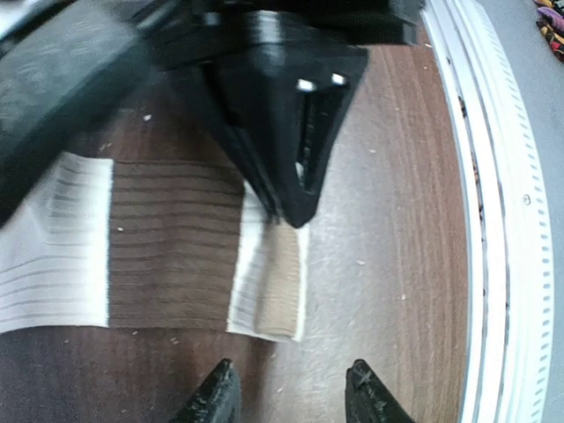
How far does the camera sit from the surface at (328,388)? ~0.132 m.
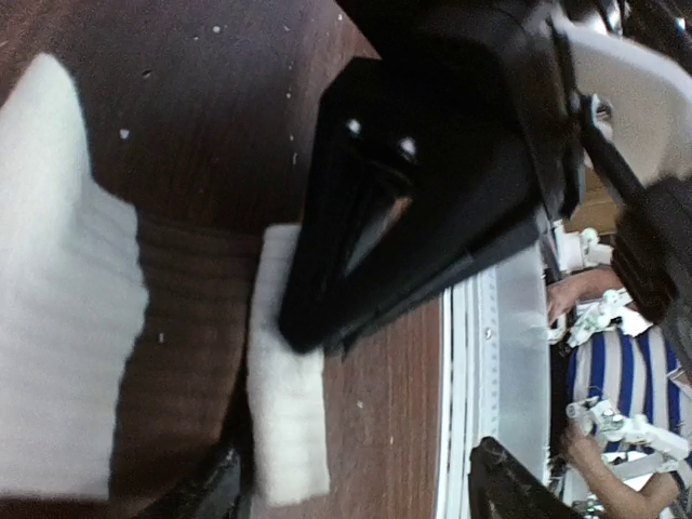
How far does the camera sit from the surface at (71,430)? ~0.059 m.
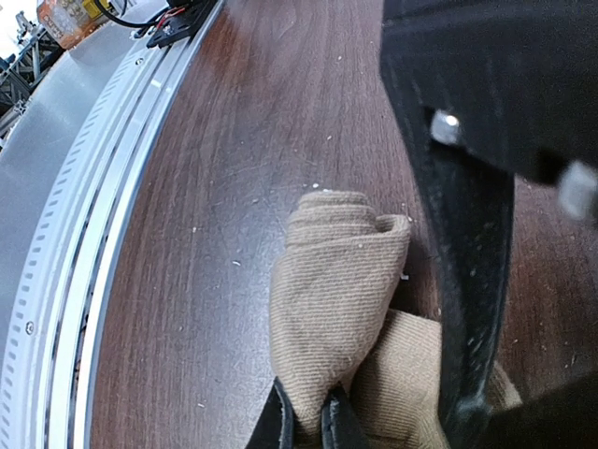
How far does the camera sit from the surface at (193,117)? ~0.201 m.
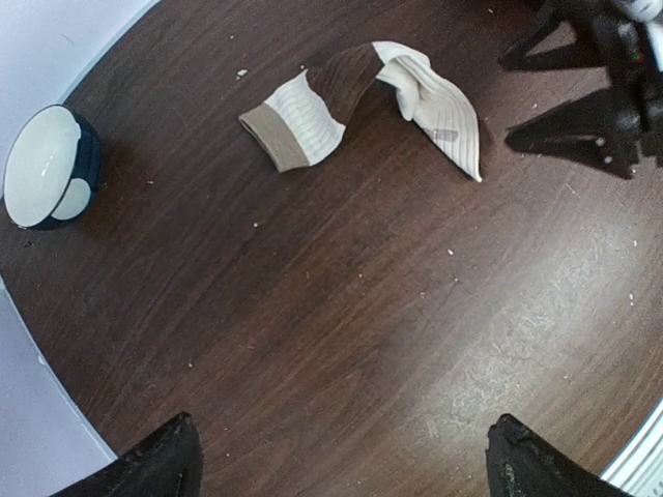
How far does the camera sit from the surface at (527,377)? ~0.251 m.
